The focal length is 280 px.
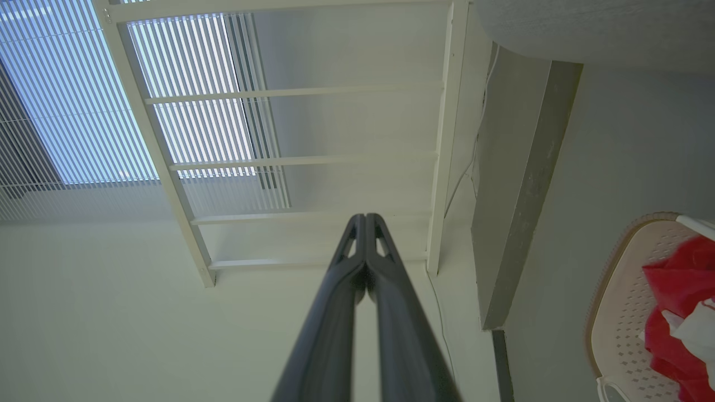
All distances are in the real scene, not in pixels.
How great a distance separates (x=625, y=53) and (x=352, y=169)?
0.920 meters

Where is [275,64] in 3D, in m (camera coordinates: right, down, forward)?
(-0.271, -0.453, 0.896)

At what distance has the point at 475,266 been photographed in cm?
101.9

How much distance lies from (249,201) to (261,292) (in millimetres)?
359

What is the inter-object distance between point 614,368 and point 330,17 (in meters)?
1.045

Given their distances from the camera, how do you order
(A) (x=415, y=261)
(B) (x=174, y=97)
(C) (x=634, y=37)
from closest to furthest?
(C) (x=634, y=37)
(B) (x=174, y=97)
(A) (x=415, y=261)

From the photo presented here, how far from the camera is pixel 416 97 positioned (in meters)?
0.941

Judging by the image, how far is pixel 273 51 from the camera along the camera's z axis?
877mm

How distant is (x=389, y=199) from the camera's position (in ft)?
3.722

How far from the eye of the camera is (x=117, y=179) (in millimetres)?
1144

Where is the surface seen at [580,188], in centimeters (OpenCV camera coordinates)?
(48.6, -2.6, 58.5)

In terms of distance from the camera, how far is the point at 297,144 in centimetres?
103.0

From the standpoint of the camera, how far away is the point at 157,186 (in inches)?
44.78

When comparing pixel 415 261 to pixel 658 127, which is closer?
pixel 658 127

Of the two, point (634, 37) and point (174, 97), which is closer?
point (634, 37)

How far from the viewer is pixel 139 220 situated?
1.131 meters

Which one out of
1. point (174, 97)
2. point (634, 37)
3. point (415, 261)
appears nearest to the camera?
point (634, 37)

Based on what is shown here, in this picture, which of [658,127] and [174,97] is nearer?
[658,127]

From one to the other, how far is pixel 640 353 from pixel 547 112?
479 mm

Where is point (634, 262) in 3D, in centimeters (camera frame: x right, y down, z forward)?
(37.6, 8.3, 35.6)

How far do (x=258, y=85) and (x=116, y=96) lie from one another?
0.631m

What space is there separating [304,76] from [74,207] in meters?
1.181

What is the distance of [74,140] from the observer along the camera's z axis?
106.7 centimetres
